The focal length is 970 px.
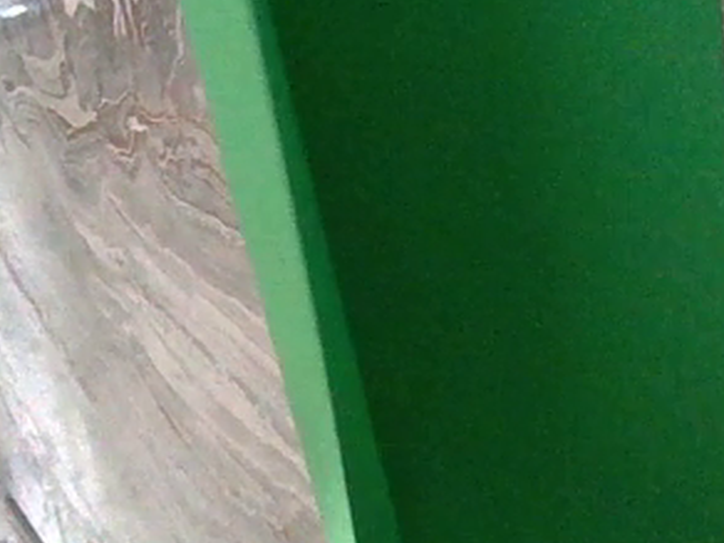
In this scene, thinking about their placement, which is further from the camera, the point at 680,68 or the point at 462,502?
the point at 462,502

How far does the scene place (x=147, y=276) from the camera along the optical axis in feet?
0.756

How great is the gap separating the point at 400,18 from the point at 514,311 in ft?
0.106

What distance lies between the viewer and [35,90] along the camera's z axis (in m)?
0.266

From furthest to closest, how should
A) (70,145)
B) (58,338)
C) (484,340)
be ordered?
1. (58,338)
2. (70,145)
3. (484,340)

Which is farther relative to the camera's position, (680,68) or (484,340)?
(484,340)

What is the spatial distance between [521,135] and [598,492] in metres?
0.037

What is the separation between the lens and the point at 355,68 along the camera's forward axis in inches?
4.16

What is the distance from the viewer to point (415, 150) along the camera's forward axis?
10.3cm

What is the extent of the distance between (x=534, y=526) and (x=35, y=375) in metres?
0.358

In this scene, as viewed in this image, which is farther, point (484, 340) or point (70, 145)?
point (70, 145)

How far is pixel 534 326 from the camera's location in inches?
3.88

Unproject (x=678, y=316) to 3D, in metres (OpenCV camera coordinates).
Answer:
(0.028, 0.004, 0.086)

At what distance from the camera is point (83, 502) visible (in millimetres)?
426

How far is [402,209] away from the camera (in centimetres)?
10.7

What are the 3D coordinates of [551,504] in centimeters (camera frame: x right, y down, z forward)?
(2.0, 2.5, 10.3)

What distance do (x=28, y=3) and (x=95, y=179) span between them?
0.160ft

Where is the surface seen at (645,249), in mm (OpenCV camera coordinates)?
(25, -2, 87)

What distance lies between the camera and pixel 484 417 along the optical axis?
4.21 inches

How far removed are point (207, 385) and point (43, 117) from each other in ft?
0.334

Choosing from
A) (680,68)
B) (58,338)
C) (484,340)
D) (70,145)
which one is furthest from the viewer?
(58,338)

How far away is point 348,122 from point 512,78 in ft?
0.079

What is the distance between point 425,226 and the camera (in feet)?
0.347
